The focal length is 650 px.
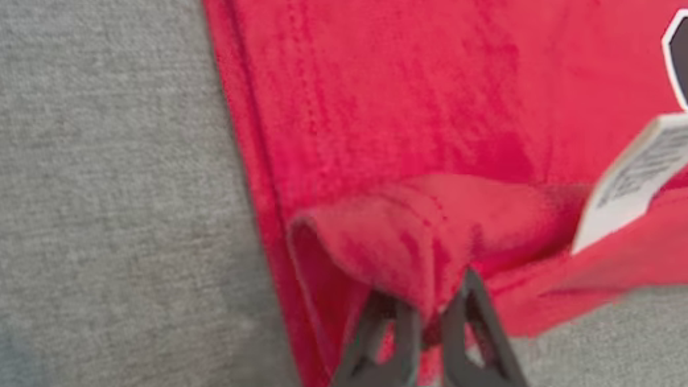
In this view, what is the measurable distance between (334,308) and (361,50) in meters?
0.059

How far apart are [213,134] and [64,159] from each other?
0.090 ft

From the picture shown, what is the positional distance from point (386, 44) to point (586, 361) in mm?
99

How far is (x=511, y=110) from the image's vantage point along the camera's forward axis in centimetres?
16.2

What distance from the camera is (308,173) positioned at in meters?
0.138

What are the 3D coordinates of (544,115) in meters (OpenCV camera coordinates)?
(0.052, -0.020, 0.167)

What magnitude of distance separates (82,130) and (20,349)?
4.0 centimetres

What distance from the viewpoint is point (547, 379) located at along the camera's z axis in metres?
0.161

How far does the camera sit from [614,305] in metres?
0.174

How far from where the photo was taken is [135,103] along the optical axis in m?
0.127

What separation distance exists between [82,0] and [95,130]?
2.5 centimetres

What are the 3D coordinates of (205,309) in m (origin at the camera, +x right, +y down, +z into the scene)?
(-0.027, 0.023, 0.126)

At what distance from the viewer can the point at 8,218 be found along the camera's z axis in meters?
0.114

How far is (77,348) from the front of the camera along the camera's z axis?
0.115m

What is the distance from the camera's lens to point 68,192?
11.9cm

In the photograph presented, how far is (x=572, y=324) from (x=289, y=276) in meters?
0.081

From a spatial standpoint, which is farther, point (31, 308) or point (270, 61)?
point (270, 61)

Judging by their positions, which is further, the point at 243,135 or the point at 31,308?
the point at 243,135

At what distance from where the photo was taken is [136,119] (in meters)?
0.126

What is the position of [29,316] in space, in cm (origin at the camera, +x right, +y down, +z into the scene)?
(-5.4, 2.1, 11.3)
